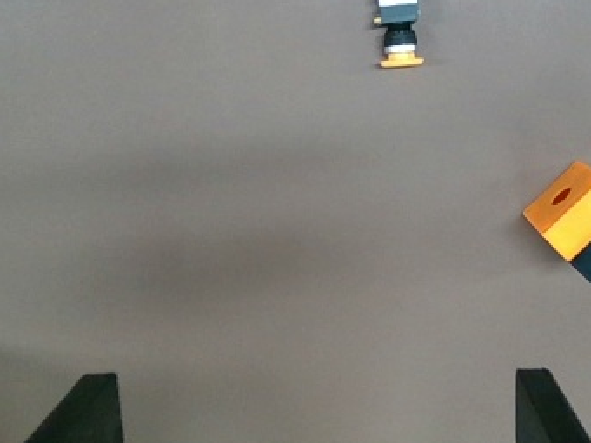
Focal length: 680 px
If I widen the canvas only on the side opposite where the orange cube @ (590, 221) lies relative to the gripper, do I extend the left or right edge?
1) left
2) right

1

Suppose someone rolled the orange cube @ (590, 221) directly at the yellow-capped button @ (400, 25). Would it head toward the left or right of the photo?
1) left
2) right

1

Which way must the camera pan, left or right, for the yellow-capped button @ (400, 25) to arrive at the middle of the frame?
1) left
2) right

2

